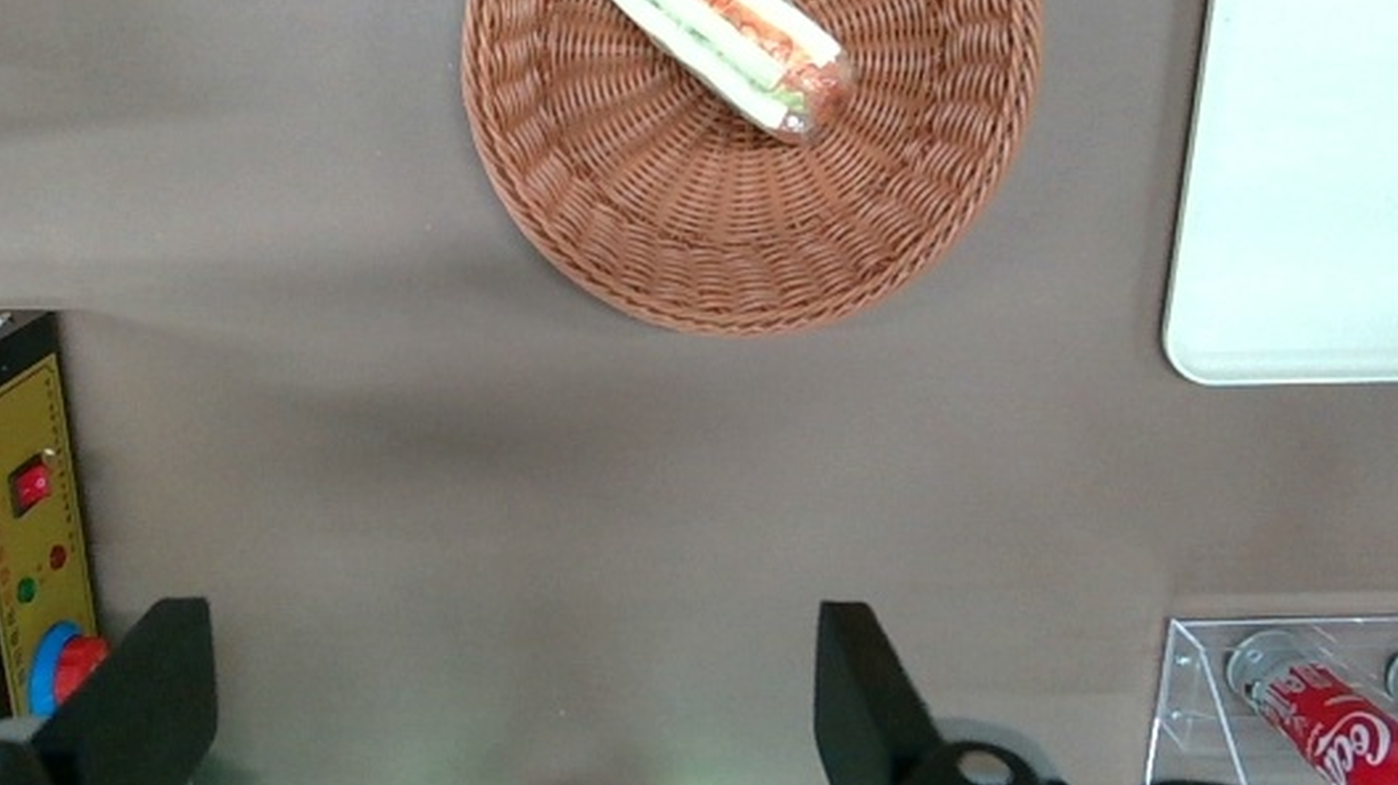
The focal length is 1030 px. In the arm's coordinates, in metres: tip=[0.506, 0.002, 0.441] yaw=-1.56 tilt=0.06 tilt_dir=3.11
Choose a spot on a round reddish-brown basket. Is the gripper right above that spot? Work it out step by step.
Round reddish-brown basket: at (543, 146)
Going straight down, the gripper lands at: (574, 212)
Error right in the picture ≈ -0.017 m
Error up in the picture ≈ 0.035 m
Picture right, in the arm's axes = (cos(yaw), sin(yaw)) = (cos(-1.56), sin(-1.56)) = (0.011, -1.000)
Picture up, in the arm's axes = (-sin(yaw), cos(yaw)) = (1.000, 0.011)
Move = error right * picture right + error up * picture up = -0.017 * (0.011, -1.000) + 0.035 * (1.000, 0.011) = (0.035, 0.017) m
New position = tip + move = (0.506, 0.002) + (0.035, 0.017) = (0.541, 0.019) m
Distance to move = sqrt(0.035^2 + 0.017^2) = 0.039 m
Lined up (within 0.02 m)? 0.039 >= 0.02, so no
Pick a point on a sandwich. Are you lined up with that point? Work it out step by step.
Sandwich: at (722, 19)
Going straight down, the gripper lands at: (574, 212)
Error right in the picture ≈ 0.072 m
Error up in the picture ≈ 0.100 m
Picture right, in the arm's axes = (cos(yaw), sin(yaw)) = (cos(-1.56), sin(-1.56)) = (0.011, -1.000)
Picture up, in the arm's axes = (-sin(yaw), cos(yaw)) = (1.000, 0.011)
Move = error right * picture right + error up * picture up = 0.072 * (0.011, -1.000) + 0.100 * (1.000, 0.011) = (0.101, -0.071) m
New position = tip + move = (0.506, 0.002) + (0.101, -0.071) = (0.607, -0.069) m
Distance to move = sqrt(0.101^2 + (-0.071)^2) = 0.123 m
Lined up (within 0.02 m)? 0.123 >= 0.02, so no
